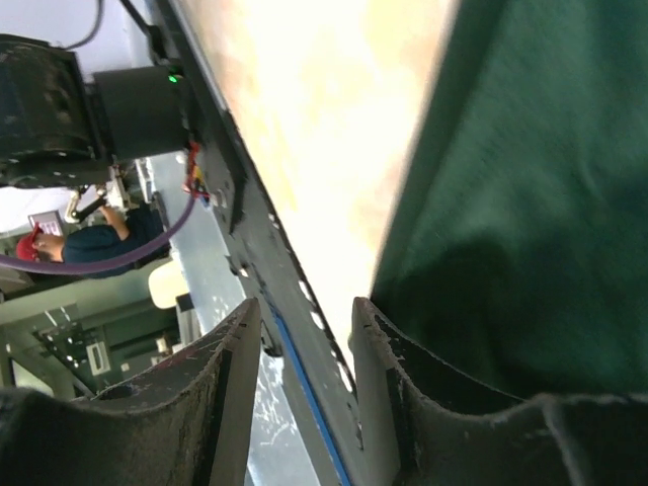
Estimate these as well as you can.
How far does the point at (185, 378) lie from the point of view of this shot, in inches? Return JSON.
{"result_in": 3.1}

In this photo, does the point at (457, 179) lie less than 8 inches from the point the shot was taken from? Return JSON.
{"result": true}

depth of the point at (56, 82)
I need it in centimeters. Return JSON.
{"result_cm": 26.6}

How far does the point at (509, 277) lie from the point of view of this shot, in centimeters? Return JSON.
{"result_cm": 10.2}

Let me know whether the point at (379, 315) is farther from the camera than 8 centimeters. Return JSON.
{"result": true}

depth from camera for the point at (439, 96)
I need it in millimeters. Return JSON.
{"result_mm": 107}

